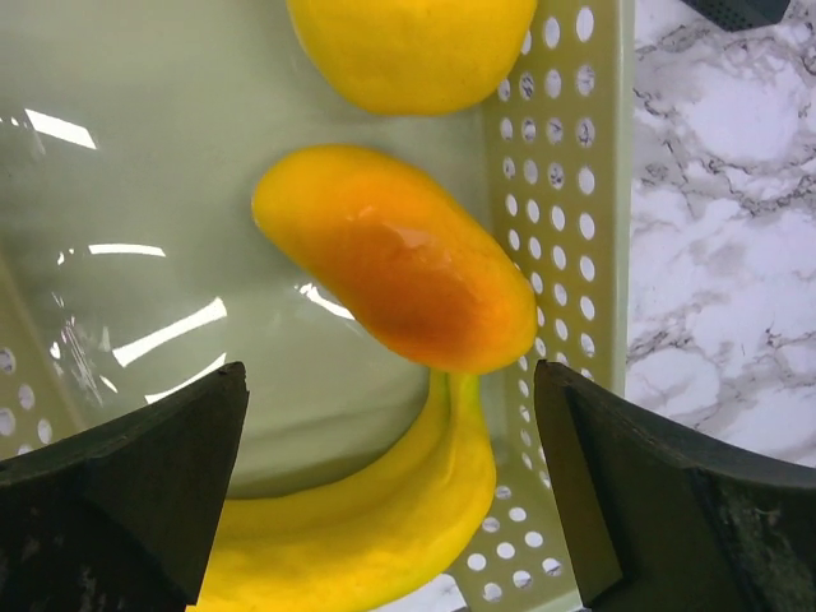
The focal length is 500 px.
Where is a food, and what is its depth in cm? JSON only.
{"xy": [395, 56], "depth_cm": 13.1}
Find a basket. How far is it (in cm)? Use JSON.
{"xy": [148, 111], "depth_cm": 17.4}
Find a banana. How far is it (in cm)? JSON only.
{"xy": [352, 564], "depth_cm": 18.7}
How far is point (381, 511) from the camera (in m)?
0.203
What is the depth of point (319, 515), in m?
0.216
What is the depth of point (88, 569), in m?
0.076
